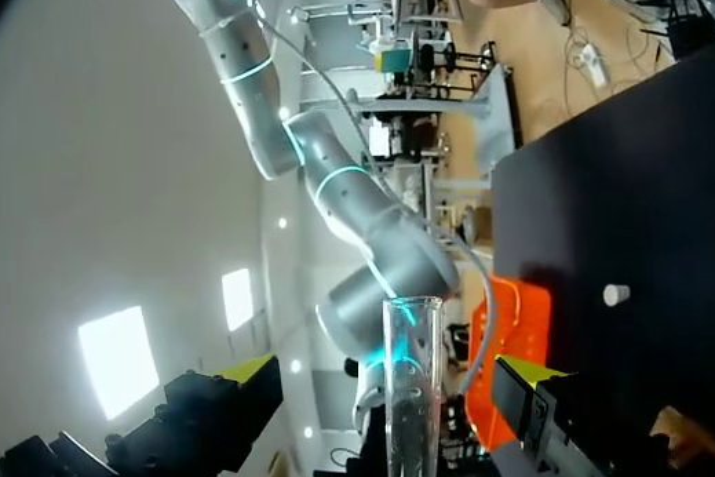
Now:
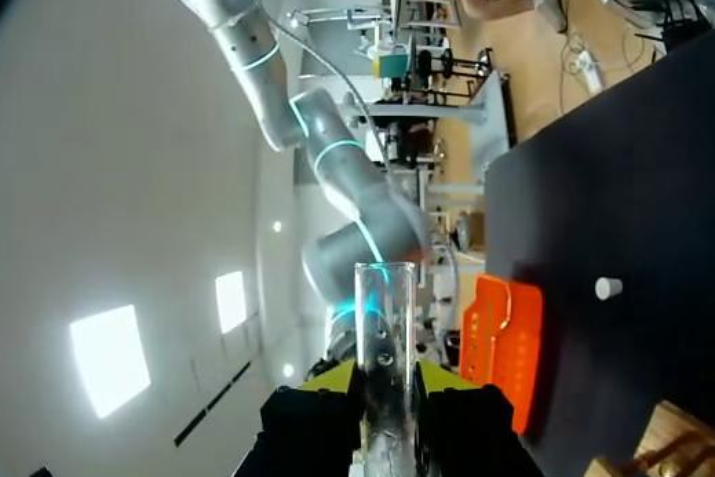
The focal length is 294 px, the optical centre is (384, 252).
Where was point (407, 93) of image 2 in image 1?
[410, 87]
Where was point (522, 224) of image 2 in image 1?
[530, 225]
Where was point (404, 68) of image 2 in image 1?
[406, 62]
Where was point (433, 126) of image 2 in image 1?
[436, 119]
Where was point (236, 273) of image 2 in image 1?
[242, 271]
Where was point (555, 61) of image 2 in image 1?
[559, 54]
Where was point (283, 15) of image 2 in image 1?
[282, 13]
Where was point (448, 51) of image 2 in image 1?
[450, 45]
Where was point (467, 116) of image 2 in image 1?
[471, 110]
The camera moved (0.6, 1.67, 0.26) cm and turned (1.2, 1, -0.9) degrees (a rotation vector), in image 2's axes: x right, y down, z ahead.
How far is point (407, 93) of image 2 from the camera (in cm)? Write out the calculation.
Same point in image 1: (410, 87)
Lens distortion: too large to triangulate
Depth ≈ 232.4 cm
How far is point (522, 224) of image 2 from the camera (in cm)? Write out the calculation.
Same point in image 1: (530, 225)
Lens distortion: too large to triangulate
Depth ≈ 46.1 cm
